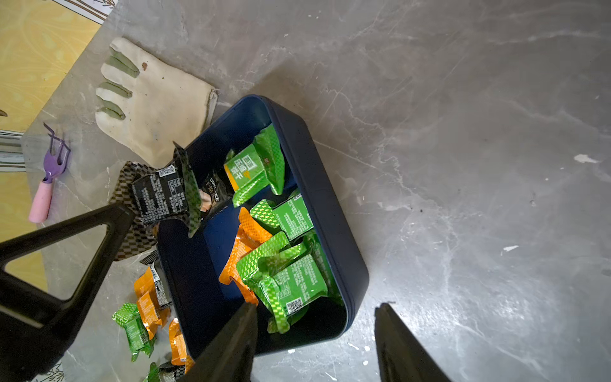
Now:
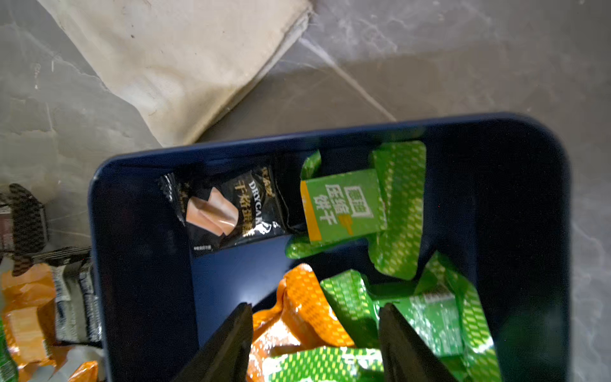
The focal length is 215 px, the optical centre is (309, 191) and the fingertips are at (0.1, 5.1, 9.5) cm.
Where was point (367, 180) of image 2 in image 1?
[250, 150]
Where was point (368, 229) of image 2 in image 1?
[257, 173]
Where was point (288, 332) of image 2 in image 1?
[246, 246]
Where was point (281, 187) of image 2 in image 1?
[219, 174]
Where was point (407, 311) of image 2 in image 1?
[288, 206]
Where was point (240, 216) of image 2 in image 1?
[211, 198]
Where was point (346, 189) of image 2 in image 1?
[242, 158]
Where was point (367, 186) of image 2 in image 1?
[251, 153]
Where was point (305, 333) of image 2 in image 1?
[254, 243]
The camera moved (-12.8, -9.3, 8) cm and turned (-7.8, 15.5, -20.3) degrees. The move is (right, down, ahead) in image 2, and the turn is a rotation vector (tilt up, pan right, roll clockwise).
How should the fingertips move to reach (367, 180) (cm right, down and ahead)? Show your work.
Same point in image 1: (250, 150)
Lens distortion: small
With the camera's turn undone = (250, 150) rotated by (7.8, -15.5, 20.3) degrees = (205, 80)
Disparity in x = 205 - 367 = -162 px
Pixels from centre = 205 - 309 = -104 px
Depth = (focal length · move right - pixels from centre · move ahead) / disparity = (215 · (-12.8) - (-104) · 8) / (-162) = (-2752 - (-832)) / (-162) = -1920 / (-162) = 11.9 cm
Right of the camera = (x - centre x) · depth / focal length = (367 - 309) · 11.9 / 215 = 3.2 cm
Down from the camera = (y - centre y) · depth / focal length = (180 - 191) · 11.9 / 215 = -0.6 cm
Offset = (right, down, depth) - fingertips = (3.2, -0.6, 11.9) - (0.1, 5.1, 9.5) = (3.1, -5.7, 2.4) cm
Between the fingers? no
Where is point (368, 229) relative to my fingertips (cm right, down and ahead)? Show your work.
Same point in image 1: (257, 173)
Lens distortion: small
With the camera's turn undone = (257, 173) rotated by (7.8, -15.5, 20.3) degrees = (205, 109)
Disparity in x = 205 - 368 = -163 px
Pixels from centre = 205 - 309 = -104 px
Depth = (focal length · move right - pixels from centre · move ahead) / disparity = (215 · (-12.8) - (-104) · 8) / (-163) = (-2752 - (-832)) / (-163) = -1920 / (-163) = 11.8 cm
Right of the camera ≈ 3.2 cm
Down from the camera ≈ 1.9 cm
Offset = (right, down, depth) - fingertips = (3.2, 1.9, 11.8) - (0.1, 5.1, 9.5) = (3.1, -3.2, 2.3) cm
Between the fingers? no
